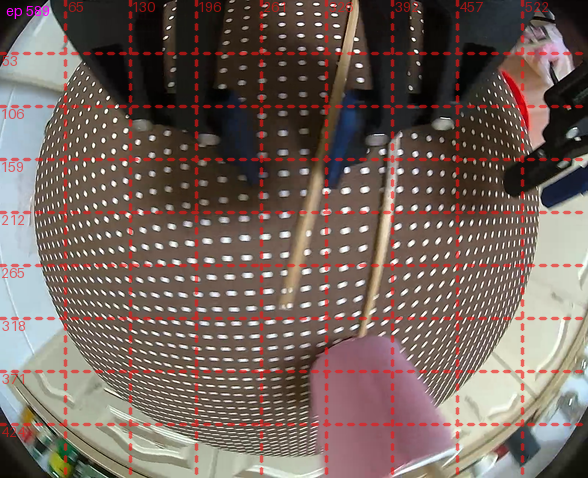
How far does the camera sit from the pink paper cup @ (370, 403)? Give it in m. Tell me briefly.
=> The pink paper cup @ (370, 403) sits about 0.088 m away.
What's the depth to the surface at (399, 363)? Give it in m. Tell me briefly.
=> Its depth is about 0.114 m.
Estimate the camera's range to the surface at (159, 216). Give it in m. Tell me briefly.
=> Maybe 0.115 m.
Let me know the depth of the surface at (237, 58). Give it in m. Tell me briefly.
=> 0.095 m or so.
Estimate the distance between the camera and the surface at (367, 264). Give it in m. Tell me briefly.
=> The surface at (367, 264) sits about 0.127 m away.
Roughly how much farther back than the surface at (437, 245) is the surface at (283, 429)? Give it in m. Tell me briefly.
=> The surface at (283, 429) sits 0.043 m further back.
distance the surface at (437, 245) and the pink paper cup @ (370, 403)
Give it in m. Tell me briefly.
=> Just about 0.105 m.
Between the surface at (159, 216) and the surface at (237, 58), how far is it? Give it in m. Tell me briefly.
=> 0.102 m or so.
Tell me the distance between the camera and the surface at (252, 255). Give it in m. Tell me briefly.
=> Around 0.123 m.
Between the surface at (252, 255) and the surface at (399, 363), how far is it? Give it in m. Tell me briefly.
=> Straight line: 0.112 m.
